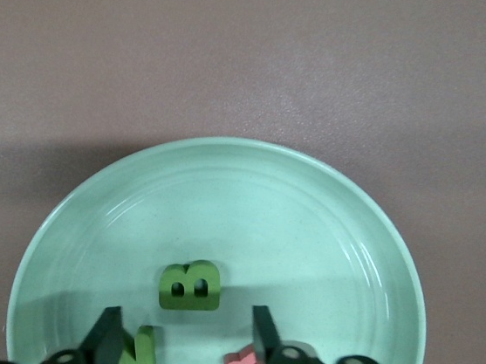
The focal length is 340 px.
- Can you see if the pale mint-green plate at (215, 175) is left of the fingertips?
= nope
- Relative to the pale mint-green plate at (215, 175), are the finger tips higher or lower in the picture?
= lower
